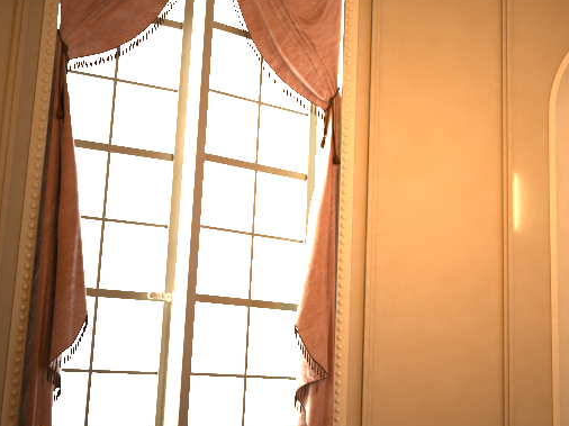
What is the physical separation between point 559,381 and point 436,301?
2.33 feet

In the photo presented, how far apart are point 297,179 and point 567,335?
152cm

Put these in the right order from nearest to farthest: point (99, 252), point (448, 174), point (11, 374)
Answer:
point (11, 374) → point (99, 252) → point (448, 174)

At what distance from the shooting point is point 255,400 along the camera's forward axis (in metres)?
4.45

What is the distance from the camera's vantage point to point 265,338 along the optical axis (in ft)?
14.9

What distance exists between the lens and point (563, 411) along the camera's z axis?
464cm

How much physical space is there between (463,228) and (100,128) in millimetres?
1692

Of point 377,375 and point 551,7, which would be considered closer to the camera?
point 377,375

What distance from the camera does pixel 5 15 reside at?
3972 millimetres

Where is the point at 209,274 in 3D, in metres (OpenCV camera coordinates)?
(-0.32, 0.27, 4.40)

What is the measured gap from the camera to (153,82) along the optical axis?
4528 mm

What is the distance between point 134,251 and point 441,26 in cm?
181

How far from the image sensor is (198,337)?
4328mm

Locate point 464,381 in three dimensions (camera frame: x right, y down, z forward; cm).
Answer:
(82, 76, 448)

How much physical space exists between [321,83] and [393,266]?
913mm

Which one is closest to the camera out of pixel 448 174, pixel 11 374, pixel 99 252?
pixel 11 374

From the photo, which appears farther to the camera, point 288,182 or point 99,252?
point 288,182

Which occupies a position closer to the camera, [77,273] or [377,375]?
[77,273]

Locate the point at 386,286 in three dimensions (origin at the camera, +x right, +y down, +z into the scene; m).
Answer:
(0.46, 0.33, 4.51)

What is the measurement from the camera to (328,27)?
15.4ft

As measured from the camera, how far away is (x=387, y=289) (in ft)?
14.8

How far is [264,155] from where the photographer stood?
4656 millimetres

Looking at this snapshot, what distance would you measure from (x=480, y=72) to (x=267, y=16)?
3.52 feet
